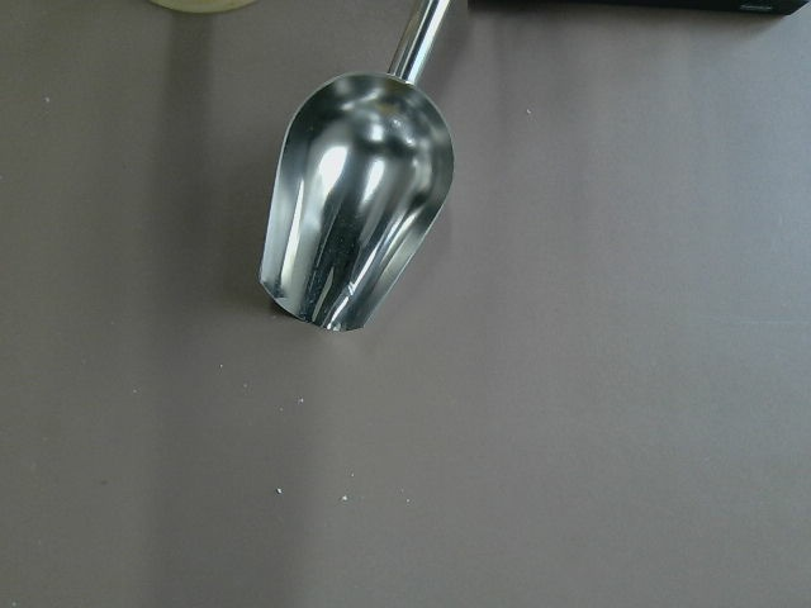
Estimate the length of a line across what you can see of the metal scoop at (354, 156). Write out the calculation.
True size ≈ 9.5 cm
Edge pixels: (286, 140), (451, 179)
Apparent size = √((451 − 286)² + (179 − 140)²) = 170 px
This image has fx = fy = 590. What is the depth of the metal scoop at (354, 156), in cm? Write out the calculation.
Depth = focal length × true size / apparent size = 590 × 9.5 / 170 = 33.0 cm
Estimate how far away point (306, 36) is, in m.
0.370
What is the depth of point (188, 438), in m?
0.356
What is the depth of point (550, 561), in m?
0.353
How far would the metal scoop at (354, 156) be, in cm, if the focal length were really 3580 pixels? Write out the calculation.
Depth = focal length × true size / apparent size = 3580 × 9.5 / 170 = 200.1 cm
